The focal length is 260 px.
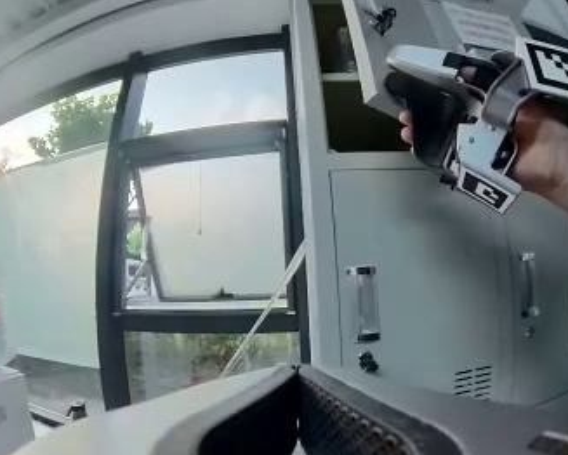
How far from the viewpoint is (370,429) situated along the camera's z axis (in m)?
0.062

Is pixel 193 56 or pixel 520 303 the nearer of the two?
pixel 520 303

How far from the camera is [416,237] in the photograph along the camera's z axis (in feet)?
1.192

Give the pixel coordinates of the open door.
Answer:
(356,18)

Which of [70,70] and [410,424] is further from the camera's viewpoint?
[70,70]

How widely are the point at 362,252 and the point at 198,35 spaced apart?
1557 mm

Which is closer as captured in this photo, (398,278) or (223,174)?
(398,278)

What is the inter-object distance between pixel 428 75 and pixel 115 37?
1716 mm

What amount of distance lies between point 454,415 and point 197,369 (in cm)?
129.1

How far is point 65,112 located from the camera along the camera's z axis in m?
1.361

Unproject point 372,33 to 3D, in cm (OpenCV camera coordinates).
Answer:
(11.1, -24.9, 28.7)

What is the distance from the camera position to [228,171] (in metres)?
1.245

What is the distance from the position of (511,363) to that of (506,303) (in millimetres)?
103

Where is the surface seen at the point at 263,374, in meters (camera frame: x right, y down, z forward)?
(-0.008, 0.058, 0.094)

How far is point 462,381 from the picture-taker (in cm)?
31.4

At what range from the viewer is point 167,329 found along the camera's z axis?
1.063 m

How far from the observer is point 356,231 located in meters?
0.371

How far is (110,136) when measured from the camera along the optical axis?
1.213 meters
